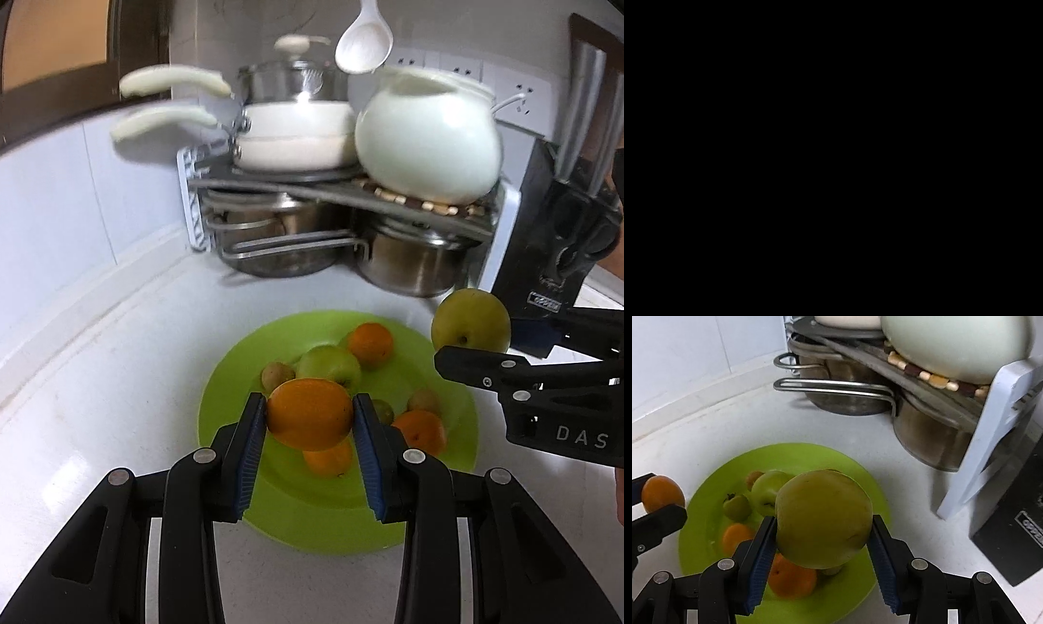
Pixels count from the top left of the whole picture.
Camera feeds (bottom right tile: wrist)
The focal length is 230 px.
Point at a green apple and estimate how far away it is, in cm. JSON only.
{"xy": [767, 491], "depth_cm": 20.6}
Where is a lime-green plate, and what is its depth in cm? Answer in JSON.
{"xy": [849, 589], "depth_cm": 16.6}
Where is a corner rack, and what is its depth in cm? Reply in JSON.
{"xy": [1001, 426], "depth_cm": 12.0}
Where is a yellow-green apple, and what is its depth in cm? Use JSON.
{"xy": [825, 519], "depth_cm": 9.5}
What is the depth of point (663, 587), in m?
0.057
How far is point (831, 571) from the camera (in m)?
0.174
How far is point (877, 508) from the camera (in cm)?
21.7
